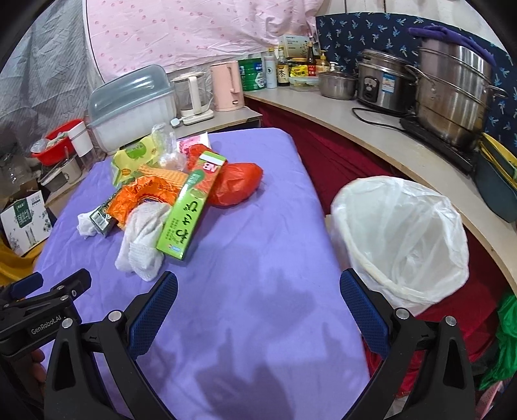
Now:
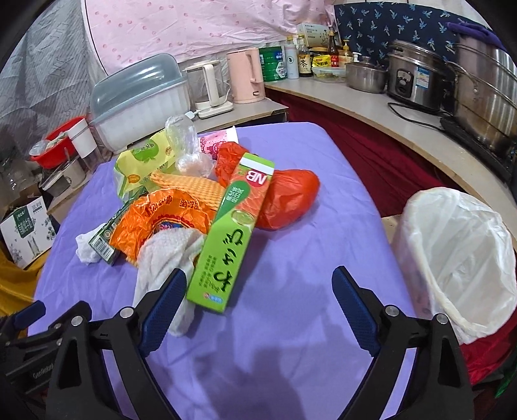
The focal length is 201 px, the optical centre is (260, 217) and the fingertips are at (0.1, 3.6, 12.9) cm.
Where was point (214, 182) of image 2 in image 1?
[185, 174]
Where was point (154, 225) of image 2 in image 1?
[139, 199]
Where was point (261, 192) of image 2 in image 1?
[212, 177]
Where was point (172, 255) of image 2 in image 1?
[149, 219]
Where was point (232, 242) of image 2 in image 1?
[189, 209]
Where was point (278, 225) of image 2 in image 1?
[227, 203]
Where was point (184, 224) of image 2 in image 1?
[160, 200]
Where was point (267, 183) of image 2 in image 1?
[217, 171]
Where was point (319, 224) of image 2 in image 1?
[262, 204]
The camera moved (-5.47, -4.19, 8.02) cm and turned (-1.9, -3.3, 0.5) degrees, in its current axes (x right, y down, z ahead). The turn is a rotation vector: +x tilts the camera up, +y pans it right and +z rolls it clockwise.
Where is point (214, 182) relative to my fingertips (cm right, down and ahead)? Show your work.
Same point in image 1: (185, 174)
Lens distortion: too large to triangulate
Depth by eye ≈ 27.3 cm
Right of the camera ≈ -6.4 cm
Down from the camera ≈ -4.9 cm
Offset = (right, down, depth) - fingertips = (-6.4, -4.9, 27.3) - (0.1, 3.6, 12.9) = (-6.5, -8.5, 14.4) cm
Would the fingertips close on that exact spot? no
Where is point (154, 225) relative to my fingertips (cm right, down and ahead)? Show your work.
Same point in image 1: (139, 199)
Lens distortion: too large to triangulate
Depth by eye ≈ 18.9 cm
Right of the camera ≈ -11.0 cm
Down from the camera ≈ 0.8 cm
Offset = (right, down, depth) - fingertips = (-11.0, 0.8, 18.9) - (0.1, 3.6, 12.9) = (-11.1, -2.8, 6.0) cm
Would the fingertips close on that exact spot? no
